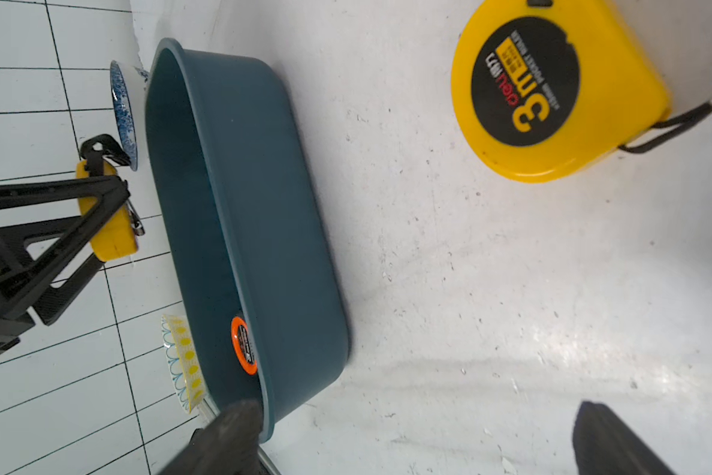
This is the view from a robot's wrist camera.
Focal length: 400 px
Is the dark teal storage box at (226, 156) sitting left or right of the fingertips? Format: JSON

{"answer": "left"}

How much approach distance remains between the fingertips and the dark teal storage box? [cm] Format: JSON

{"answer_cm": 14.8}

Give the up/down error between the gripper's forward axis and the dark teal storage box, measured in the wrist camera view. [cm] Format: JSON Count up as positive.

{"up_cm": 0.5}

